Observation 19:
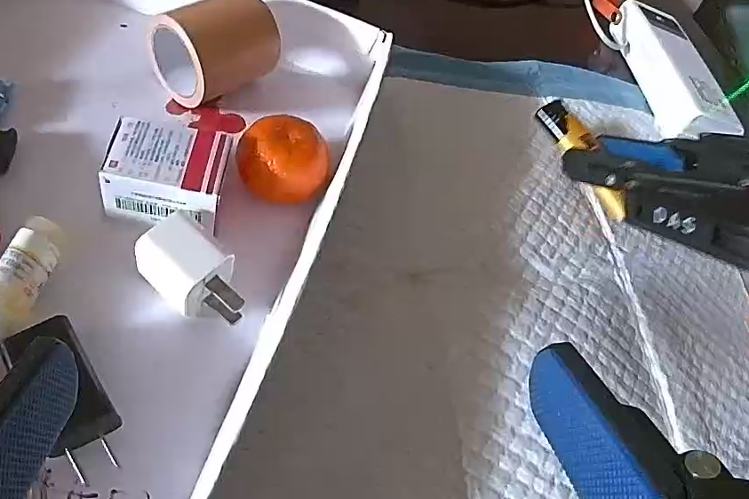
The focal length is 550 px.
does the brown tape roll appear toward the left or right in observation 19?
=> Left.
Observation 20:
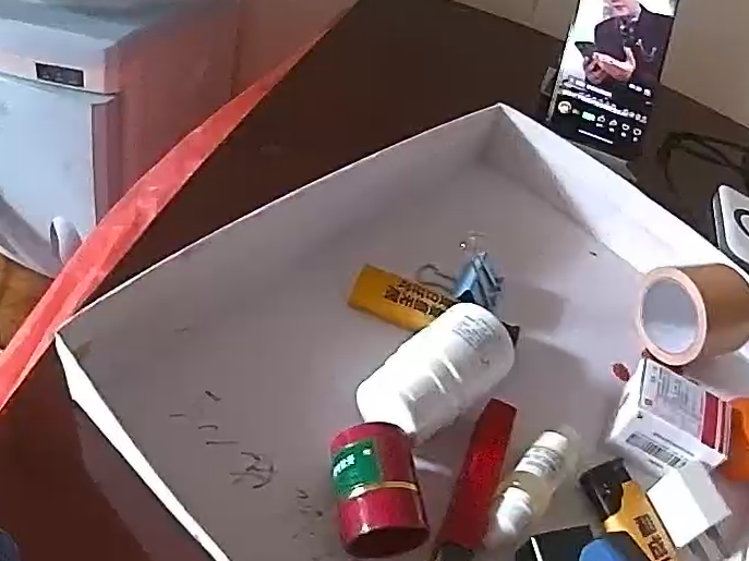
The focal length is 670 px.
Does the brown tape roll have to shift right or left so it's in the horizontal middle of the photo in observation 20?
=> Left.
